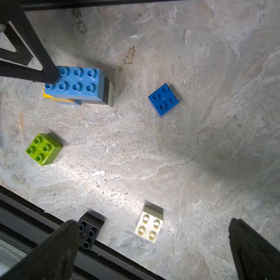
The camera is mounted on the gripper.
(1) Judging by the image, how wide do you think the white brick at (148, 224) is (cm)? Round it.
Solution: about 3 cm
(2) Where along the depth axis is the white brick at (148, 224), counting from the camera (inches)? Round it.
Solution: about 9 in
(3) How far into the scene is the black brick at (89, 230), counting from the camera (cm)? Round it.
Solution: about 22 cm
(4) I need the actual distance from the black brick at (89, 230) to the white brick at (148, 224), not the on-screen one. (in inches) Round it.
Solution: about 3 in
